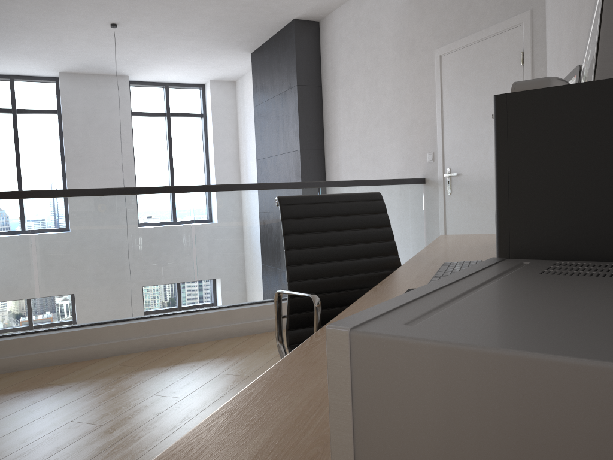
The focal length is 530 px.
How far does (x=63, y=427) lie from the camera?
94.0 inches

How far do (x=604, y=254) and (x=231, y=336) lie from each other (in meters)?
3.51

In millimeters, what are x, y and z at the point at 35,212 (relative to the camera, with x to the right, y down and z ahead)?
(-1708, -107, 3339)

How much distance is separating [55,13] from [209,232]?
3430mm

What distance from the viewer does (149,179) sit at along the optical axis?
9.02 meters

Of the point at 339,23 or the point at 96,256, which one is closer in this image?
the point at 96,256

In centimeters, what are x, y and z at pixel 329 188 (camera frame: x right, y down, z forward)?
(18, -33, 421)

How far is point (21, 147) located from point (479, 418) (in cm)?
924

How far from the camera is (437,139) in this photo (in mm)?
4389

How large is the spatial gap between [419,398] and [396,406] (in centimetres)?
1

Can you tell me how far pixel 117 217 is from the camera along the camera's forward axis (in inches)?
140

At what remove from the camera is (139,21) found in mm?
5896

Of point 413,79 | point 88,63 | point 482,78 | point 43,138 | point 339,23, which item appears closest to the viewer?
point 482,78

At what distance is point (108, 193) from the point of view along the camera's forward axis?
11.5 feet

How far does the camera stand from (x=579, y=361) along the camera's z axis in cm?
20

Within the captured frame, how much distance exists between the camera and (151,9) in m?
5.53

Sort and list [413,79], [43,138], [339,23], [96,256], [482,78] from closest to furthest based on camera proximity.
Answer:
[96,256] < [482,78] < [413,79] < [339,23] < [43,138]

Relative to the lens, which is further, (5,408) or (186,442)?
(5,408)

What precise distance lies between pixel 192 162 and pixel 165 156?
469 millimetres

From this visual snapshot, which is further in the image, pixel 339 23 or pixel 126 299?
pixel 339 23

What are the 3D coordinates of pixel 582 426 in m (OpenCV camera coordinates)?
(0.10, 0.07, 0.20)

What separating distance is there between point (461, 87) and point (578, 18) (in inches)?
83.3

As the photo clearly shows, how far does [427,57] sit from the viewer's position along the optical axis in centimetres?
443
